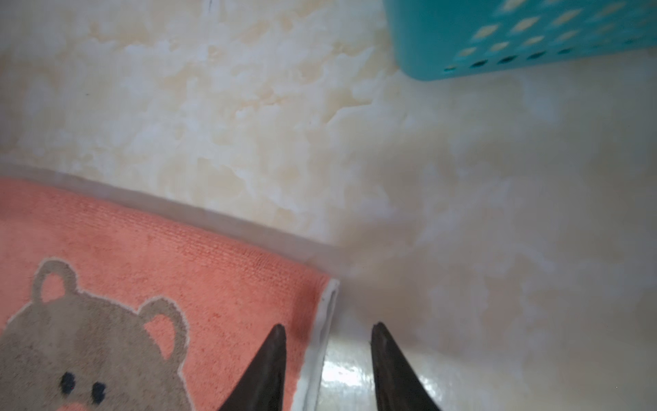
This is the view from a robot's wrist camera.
farther object (the point at (275, 89) | the teal basket at pixel (498, 53)): The point at (275, 89).
the point at (275, 335) distance from the teal basket at pixel (498, 53): 0.131 m.
measured depth of the white edging at pixel (322, 320): 0.106 m.
the point at (275, 335) observed depth: 0.085 m.
the point at (389, 136) z-depth: 0.122 m.
farther object (the point at (111, 197) | the point at (578, 183)): The point at (111, 197).
the white edging at pixel (322, 320)–the point at (428, 301) distance: 0.054 m.
the point at (213, 376) depth value: 0.122 m.
